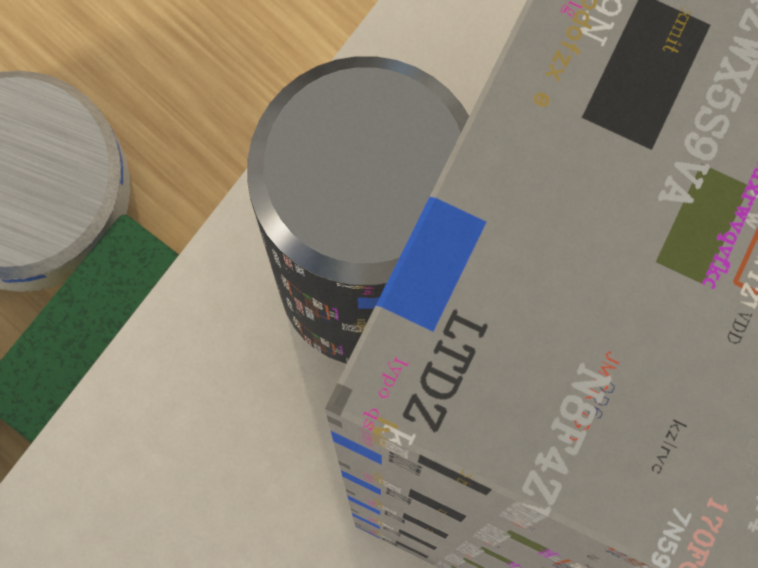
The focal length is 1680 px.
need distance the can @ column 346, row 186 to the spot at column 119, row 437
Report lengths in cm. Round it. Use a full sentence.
Taking depth into account, the can @ column 346, row 186 and the spot at column 119, row 437 are 16 centimetres apart.
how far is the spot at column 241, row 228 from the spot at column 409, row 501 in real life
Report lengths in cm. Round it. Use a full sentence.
The distance of the spot at column 409, row 501 from the spot at column 241, row 228 is about 23 centimetres.
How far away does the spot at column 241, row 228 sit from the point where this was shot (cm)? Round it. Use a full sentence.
The camera sees the spot at column 241, row 228 at a depth of 51 centimetres.
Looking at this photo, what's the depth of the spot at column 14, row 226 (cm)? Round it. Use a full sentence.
The spot at column 14, row 226 lies at roughly 65 centimetres from the camera.
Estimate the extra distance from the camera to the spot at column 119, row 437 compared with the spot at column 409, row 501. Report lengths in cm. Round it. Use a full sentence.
How much farther the spot at column 119, row 437 is than the spot at column 409, row 501 from the camera: 21 centimetres.
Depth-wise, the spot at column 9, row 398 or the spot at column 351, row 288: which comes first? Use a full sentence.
In this photo, of the spot at column 9, row 398 and the spot at column 351, row 288, the one closer to the camera is the spot at column 351, row 288.
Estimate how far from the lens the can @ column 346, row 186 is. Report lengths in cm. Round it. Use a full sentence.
The camera sees the can @ column 346, row 186 at a depth of 37 centimetres.
